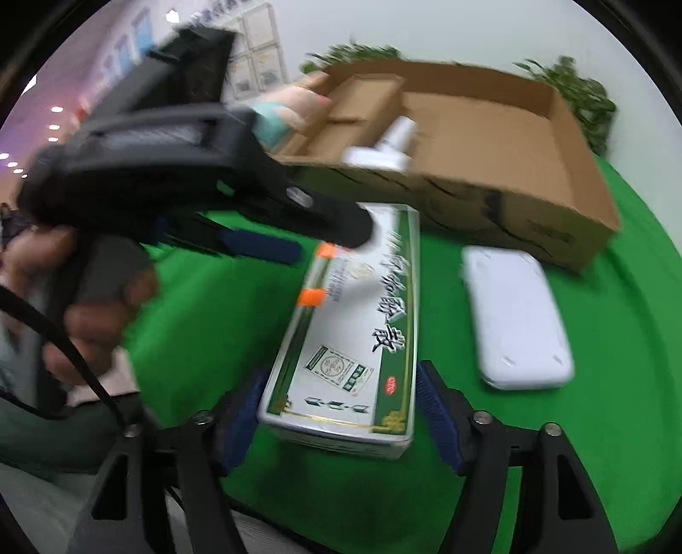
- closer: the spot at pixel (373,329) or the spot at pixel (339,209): The spot at pixel (339,209).
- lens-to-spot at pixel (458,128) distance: 325 millimetres.
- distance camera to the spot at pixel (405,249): 175 millimetres.
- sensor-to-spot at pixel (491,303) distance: 161 millimetres.
